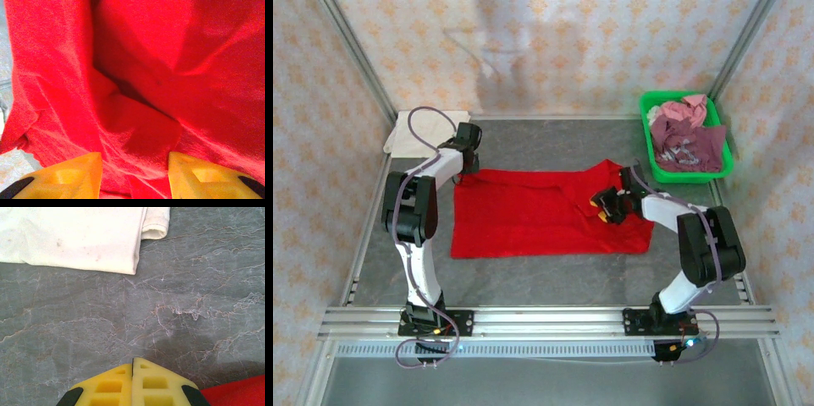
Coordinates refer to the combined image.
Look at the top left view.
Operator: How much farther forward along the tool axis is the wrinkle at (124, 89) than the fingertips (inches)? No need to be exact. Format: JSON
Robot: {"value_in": 1}
